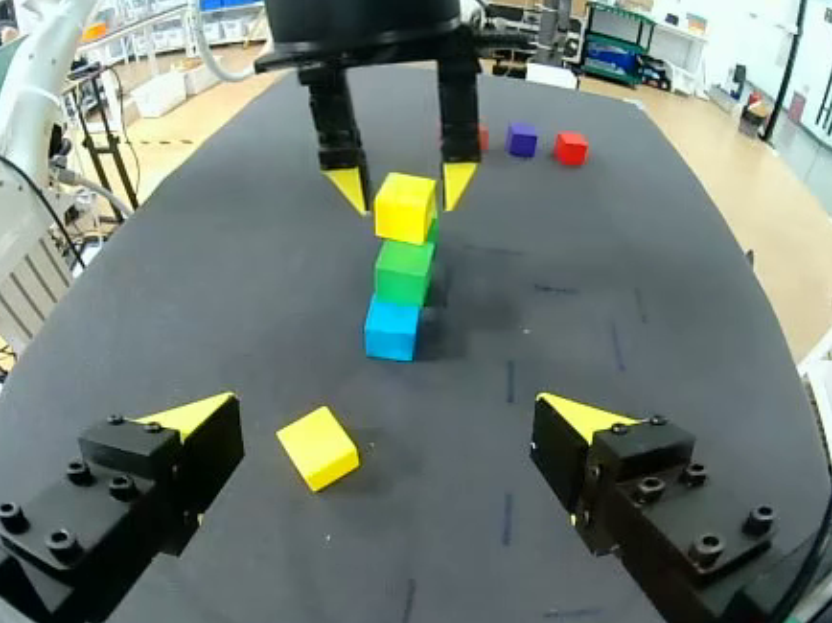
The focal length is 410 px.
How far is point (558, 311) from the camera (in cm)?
28.5
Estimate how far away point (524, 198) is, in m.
0.392
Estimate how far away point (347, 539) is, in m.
0.170
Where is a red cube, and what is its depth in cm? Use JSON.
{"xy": [570, 142], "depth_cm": 43.2}
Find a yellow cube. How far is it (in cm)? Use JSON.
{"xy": [319, 445], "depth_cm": 18.1}
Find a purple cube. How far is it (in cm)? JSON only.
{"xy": [524, 138], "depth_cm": 44.3}
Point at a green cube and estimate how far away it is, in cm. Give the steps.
Pixel: (403, 263)
Opposite edges: (405, 244), (405, 305)
Size in pixels = 305 - 244 = 61 px
True size ≈ 3.7 cm
Distance = focal length × true size / size in pixels = 410 × 3.7 / 61 = 24.9 cm
